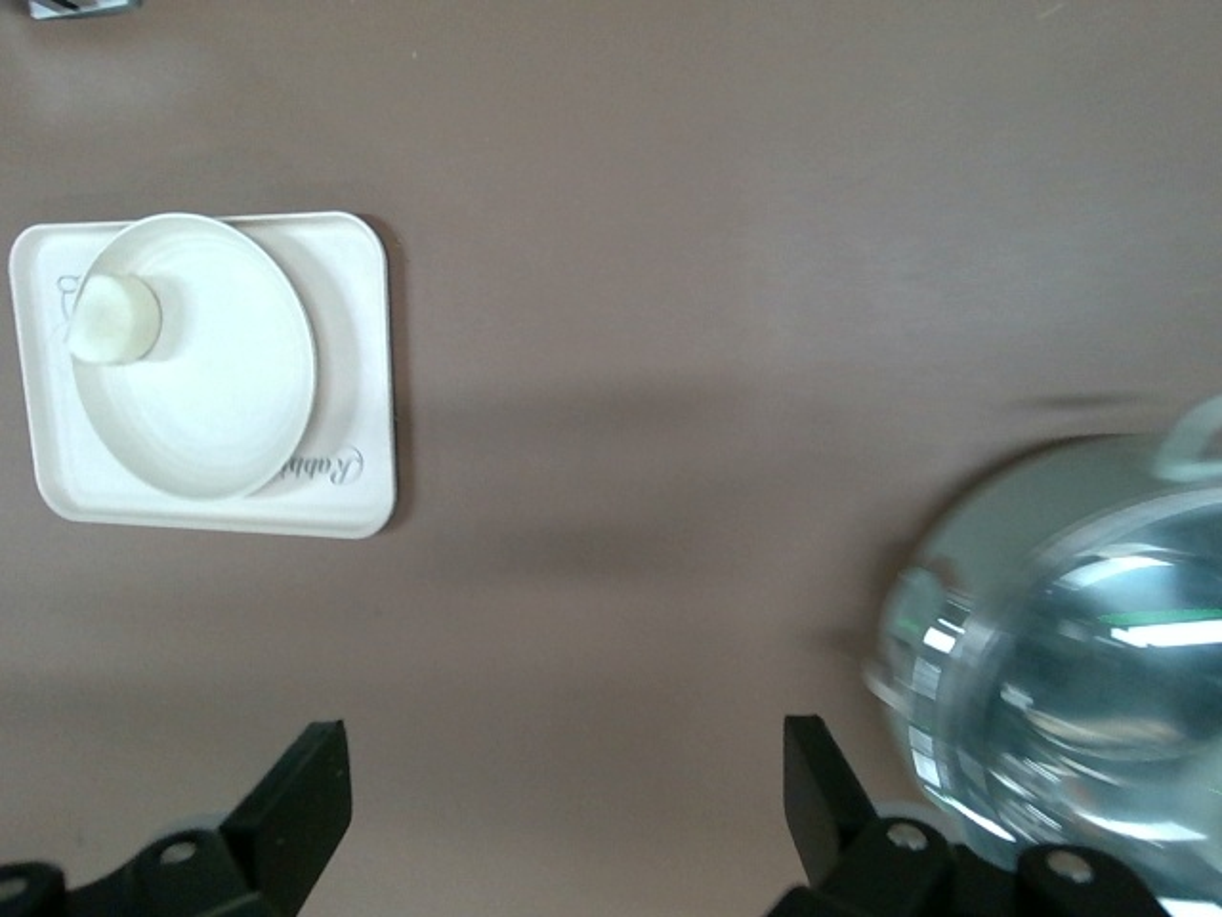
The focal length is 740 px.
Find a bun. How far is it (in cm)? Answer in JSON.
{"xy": [121, 318], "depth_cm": 50.2}
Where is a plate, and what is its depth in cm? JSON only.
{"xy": [218, 373], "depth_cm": 52.8}
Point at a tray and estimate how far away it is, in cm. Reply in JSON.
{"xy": [361, 413], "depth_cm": 50.7}
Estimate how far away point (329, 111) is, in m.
0.483
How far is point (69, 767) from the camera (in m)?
0.628
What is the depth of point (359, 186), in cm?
48.6
